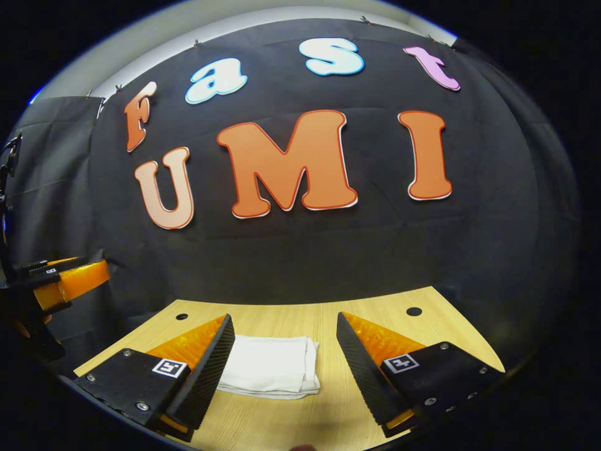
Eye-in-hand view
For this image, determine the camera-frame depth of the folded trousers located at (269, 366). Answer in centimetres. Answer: Somewhere near 34.4 centimetres.
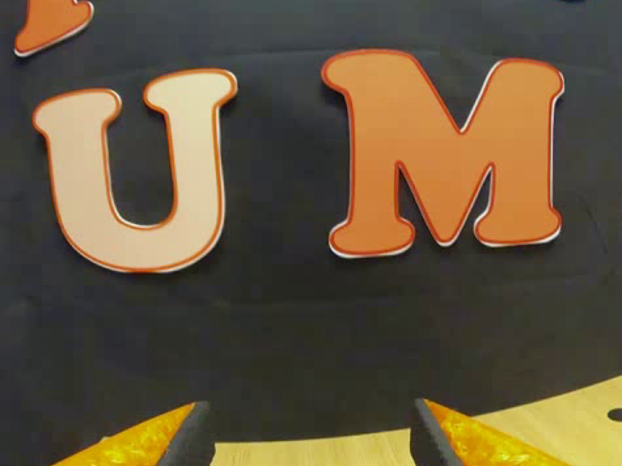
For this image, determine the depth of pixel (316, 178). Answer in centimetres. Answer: Somewhere near 43.0 centimetres.
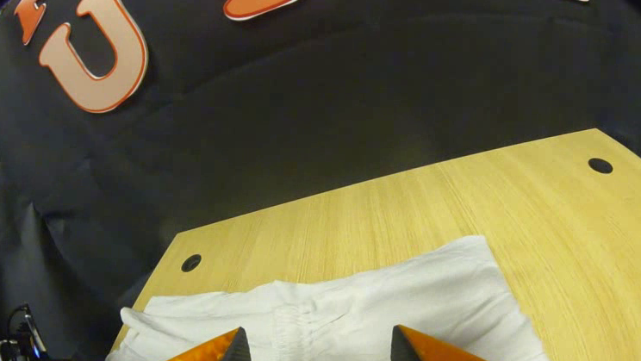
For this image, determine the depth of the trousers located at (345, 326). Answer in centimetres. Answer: Somewhere near 26.4 centimetres.
